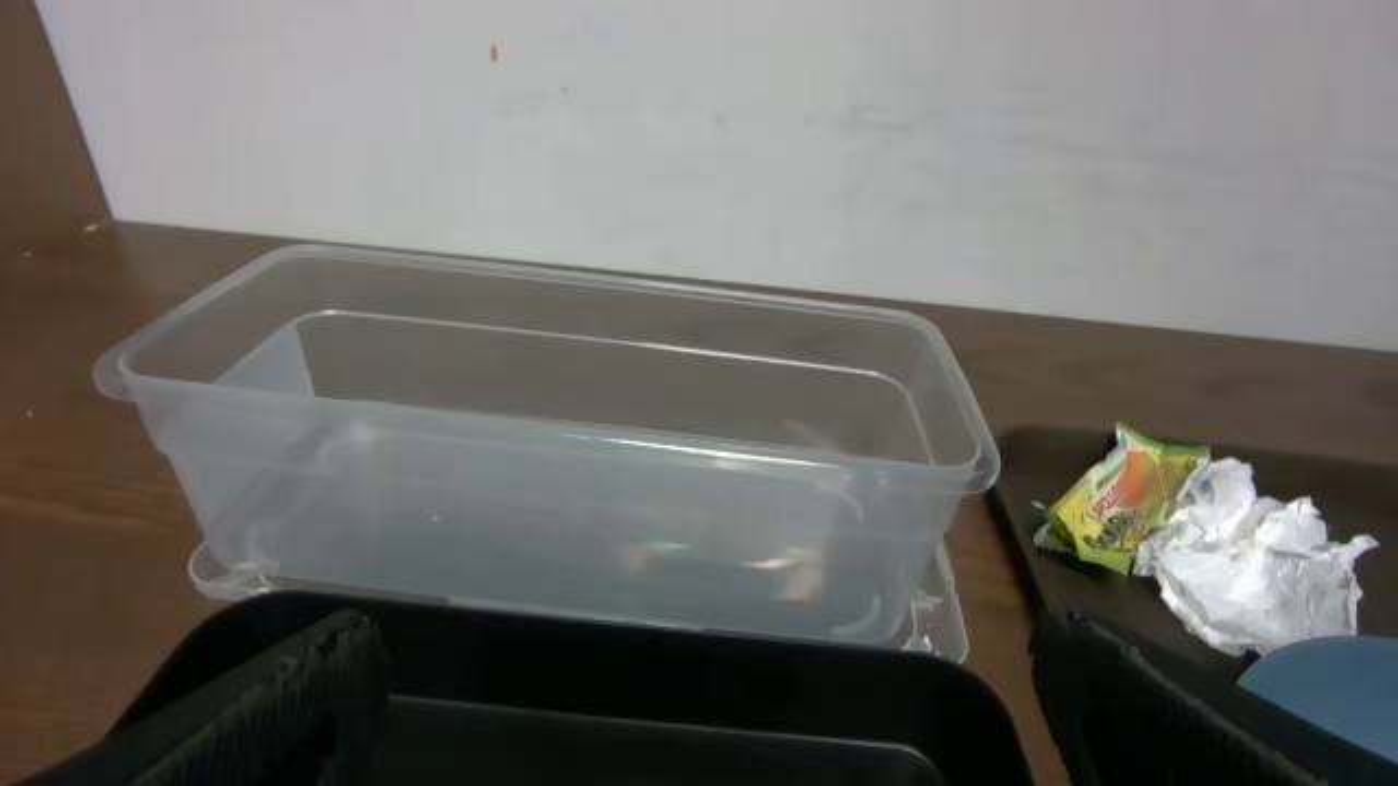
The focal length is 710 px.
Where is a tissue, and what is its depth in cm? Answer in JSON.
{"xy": [1257, 555], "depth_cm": 33.0}
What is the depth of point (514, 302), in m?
0.346
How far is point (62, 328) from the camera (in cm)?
46.3
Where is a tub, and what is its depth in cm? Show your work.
Pixel: (549, 439)
Endpoints: (139, 409), (992, 483)
Span in pixels = √((992 - 139)² + (483 - 409)²) = 856 px
Physical span ≈ 30.2 cm
Distance from the camera = focal length × physical span / span in pixels = 710 × 30.2 / 856 = 25.0 cm
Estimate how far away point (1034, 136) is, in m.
0.537
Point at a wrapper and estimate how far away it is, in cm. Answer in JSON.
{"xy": [1119, 496], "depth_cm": 37.0}
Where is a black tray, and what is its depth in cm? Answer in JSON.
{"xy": [658, 677], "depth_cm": 24.9}
